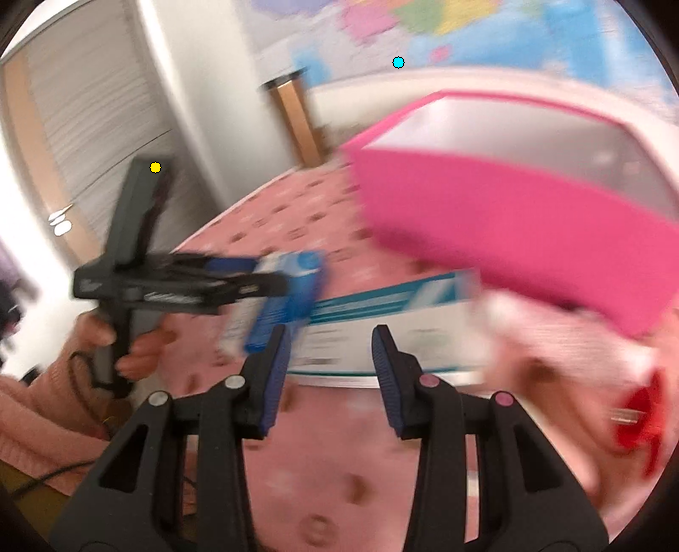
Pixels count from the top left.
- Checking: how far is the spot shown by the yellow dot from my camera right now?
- 14.4 cm
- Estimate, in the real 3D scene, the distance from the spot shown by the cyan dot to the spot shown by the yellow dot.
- 40.0 cm
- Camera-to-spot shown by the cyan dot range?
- 32.1 cm
